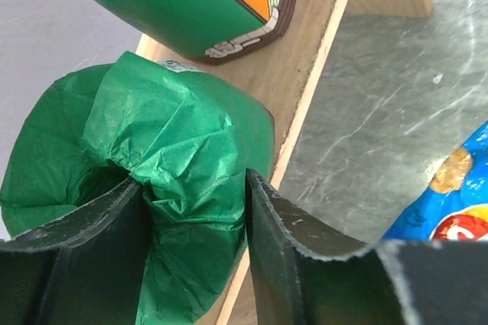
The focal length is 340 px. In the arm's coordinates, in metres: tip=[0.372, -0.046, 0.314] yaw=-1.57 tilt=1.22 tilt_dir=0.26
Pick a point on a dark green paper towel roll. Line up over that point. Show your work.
Dark green paper towel roll: pixel (155, 149)
Spot straight below the gripper: (200, 174)
Gap right in the picture: about 0.005 m (measured parallel to the ground, though from here the point appears left of the landing spot)
Gap up in the picture: about 0.005 m
Picture right, in the arm's axes = (cos(yaw), sin(yaw)) = (cos(-1.57), sin(-1.57)) = (0.001, -1.000)
Picture up, in the arm's axes = (-sin(yaw), cos(yaw)) = (1.000, 0.001)
Move = gap right * picture right + gap up * picture up = 0.005 * (0.001, -1.000) + 0.005 * (1.000, 0.001) = (0.005, -0.005) m
New position = tip + move = (0.372, -0.046) + (0.005, -0.005) = (0.377, -0.051) m
Length of the move = sqrt(0.005^2 + (-0.005)^2) = 0.007 m
Already lined up (within 0.02 m)? 0.007 < 0.02, so yes
